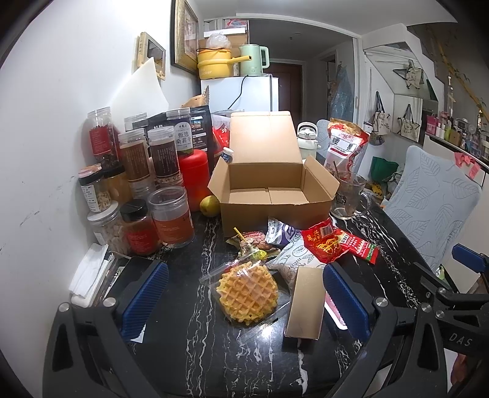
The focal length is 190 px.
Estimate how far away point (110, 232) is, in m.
0.314
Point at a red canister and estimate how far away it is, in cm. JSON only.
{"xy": [194, 166], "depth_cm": 43.8}
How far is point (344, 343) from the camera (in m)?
0.188
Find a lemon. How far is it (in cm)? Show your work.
Pixel: (209, 205)
Opposite edges: (209, 195), (210, 216)
Size in pixels = sqrt((210 - 209)^2 + (216 - 195)^2) = 21 px
Actual size ≈ 5.2 cm
Distance from the camera = focal length * actual size / size in pixels = 190 * 5.2 / 21 = 47.0 cm
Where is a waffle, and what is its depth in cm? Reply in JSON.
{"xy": [248, 290], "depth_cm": 24.6}
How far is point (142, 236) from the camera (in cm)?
33.3
